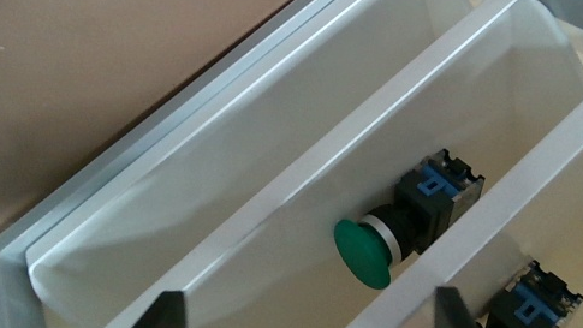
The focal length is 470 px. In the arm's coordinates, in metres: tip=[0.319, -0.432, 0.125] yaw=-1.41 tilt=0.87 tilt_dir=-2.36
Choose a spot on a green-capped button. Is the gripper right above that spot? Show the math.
Green-capped button: at (366, 254)
Spot straight below the gripper: (261, 229)
Gap right in the image ≈ 0.040 m
Gap up in the image ≈ -0.033 m
Image right, in the arm's axes = (cos(yaw), sin(yaw)) = (cos(-1.41), sin(-1.41)) = (0.160, -0.987)
Image up, in the arm's axes = (-sin(yaw), cos(yaw)) = (0.987, 0.160)
Move = gap right × image right + gap up × image up = 0.040 × (0.160, -0.987) + (-0.033) × (0.987, 0.160) = (-0.026, -0.045) m
New position = tip + move = (0.319, -0.432) + (-0.026, -0.045) = (0.293, -0.477) m
Distance to move = √((-0.026)² + (-0.045)²) = 0.052 m
Lined up (within 0.02 m)? 0.052 ≥ 0.02, so no
